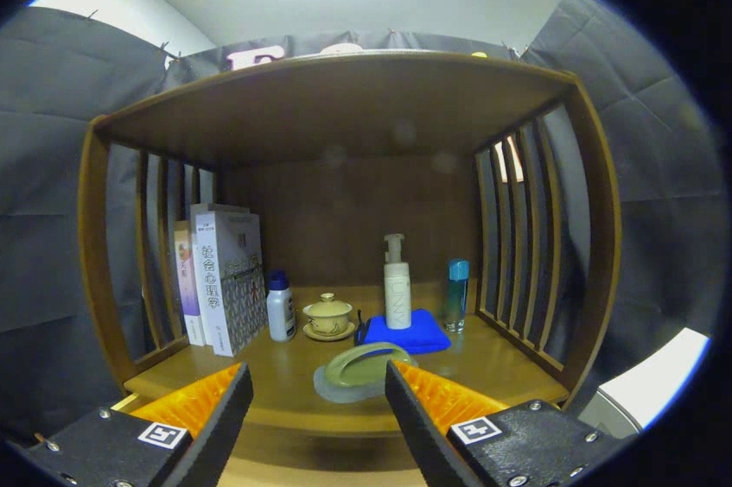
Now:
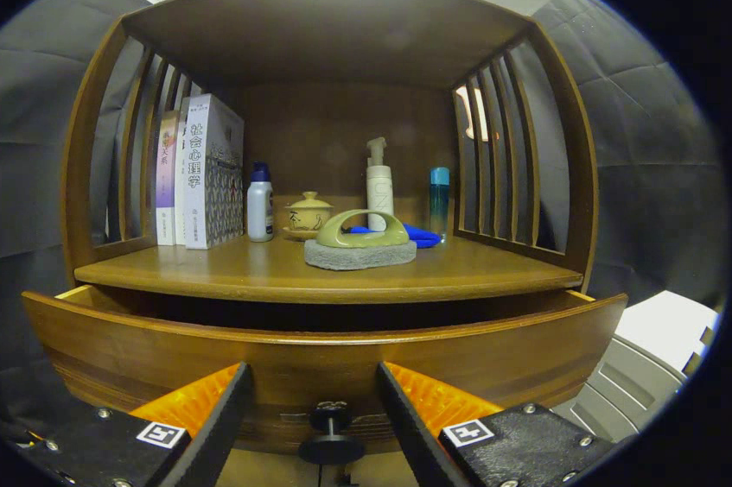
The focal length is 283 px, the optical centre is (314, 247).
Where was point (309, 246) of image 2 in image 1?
[318, 380]
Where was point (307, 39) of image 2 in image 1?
[307, 129]
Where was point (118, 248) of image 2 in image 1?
[155, 358]
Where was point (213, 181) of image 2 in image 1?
[231, 297]
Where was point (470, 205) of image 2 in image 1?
[491, 285]
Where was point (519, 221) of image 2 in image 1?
[534, 316]
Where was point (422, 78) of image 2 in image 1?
[443, 146]
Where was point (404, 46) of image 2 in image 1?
[417, 124]
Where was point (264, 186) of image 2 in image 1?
[283, 294]
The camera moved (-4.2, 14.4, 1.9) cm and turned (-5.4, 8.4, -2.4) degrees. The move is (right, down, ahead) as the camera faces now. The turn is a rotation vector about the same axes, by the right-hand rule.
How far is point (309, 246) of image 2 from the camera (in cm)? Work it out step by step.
In image 1: (318, 380)
Lens distortion: too large to triangulate
Depth by eye: about 27.8 cm
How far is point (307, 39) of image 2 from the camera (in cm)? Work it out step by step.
In image 1: (307, 129)
Lens distortion: too large to triangulate
Depth by eye: about 31.7 cm
